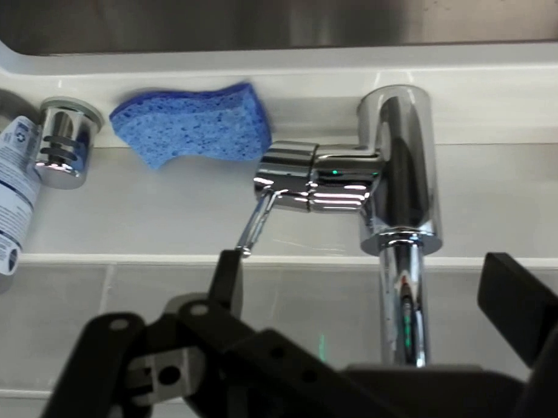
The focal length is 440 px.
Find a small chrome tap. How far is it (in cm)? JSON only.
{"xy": [371, 179], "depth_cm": 29.2}
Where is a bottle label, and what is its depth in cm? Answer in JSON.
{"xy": [4, 186], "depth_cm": 31.1}
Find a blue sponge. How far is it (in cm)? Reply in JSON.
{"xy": [171, 123], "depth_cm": 32.9}
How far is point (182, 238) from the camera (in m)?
0.359
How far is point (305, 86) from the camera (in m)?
0.315
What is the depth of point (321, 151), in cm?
30.0
